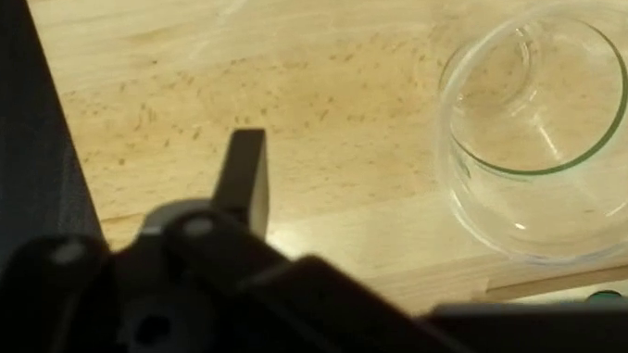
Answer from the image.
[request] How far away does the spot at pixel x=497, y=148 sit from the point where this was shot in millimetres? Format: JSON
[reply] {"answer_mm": 321}
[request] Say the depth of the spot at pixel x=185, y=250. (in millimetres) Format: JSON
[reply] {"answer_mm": 108}
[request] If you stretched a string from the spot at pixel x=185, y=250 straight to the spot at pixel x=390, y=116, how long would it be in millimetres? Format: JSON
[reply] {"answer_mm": 220}
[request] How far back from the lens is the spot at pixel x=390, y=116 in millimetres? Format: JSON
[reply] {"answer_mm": 317}
